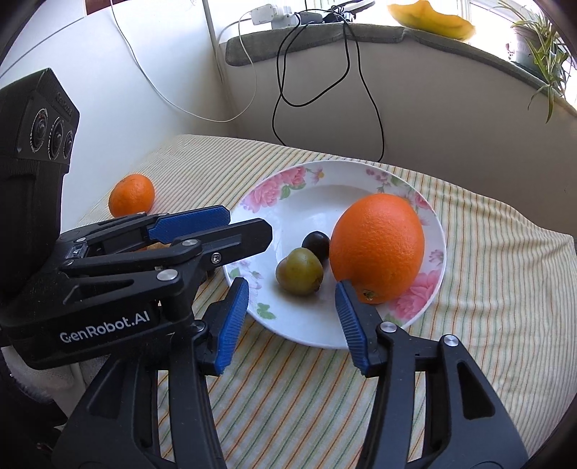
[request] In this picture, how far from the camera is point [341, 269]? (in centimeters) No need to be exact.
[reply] Around 13cm.
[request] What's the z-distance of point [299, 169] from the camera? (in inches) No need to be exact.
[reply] 9in from the camera.
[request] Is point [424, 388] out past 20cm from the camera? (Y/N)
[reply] N.
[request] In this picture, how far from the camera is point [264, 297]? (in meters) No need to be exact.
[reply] Approximately 0.14m.
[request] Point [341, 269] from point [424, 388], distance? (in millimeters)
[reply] ~107mm
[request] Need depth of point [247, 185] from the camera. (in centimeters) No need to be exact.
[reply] 27cm or so.
